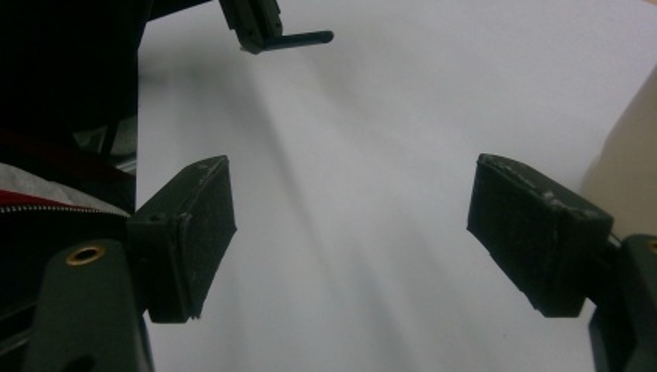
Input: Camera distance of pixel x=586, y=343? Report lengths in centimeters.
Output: Roughly 15.6 cm from the viewpoint.
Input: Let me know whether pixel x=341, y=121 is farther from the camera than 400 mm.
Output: no
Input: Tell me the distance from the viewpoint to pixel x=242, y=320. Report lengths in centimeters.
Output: Roughly 19.1 cm from the viewpoint.
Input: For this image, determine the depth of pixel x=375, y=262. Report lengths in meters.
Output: I'd estimate 0.200 m.
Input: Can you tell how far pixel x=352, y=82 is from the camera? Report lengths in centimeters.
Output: I'd say 31.8 cm.
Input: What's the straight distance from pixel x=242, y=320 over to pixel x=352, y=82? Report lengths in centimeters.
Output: Around 22.6 cm, point to point.
